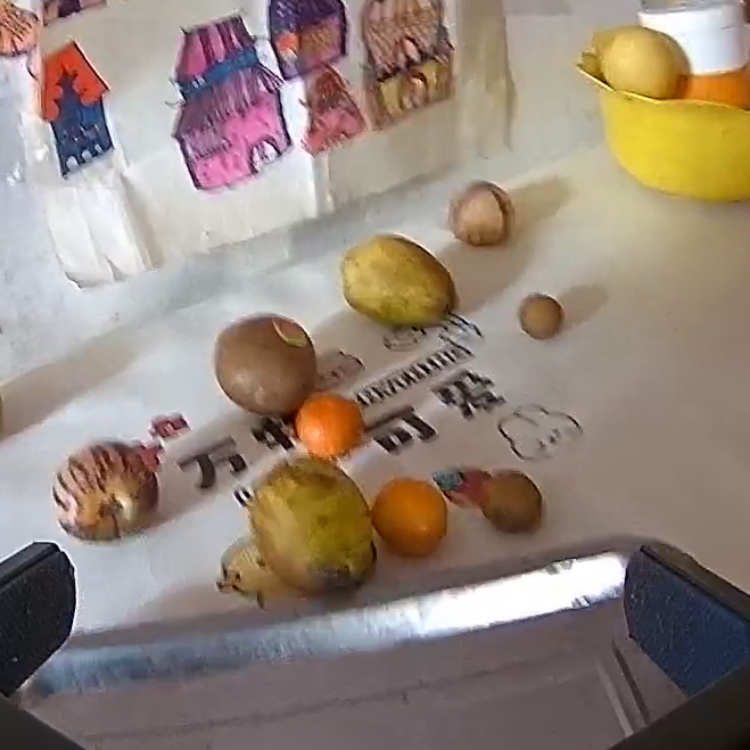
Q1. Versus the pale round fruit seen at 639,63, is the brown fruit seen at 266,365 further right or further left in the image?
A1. left

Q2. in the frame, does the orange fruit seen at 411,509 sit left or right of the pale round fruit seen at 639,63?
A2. left

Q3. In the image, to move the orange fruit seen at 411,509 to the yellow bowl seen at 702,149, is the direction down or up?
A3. up

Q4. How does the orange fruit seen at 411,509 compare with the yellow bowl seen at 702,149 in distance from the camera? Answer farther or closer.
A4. closer

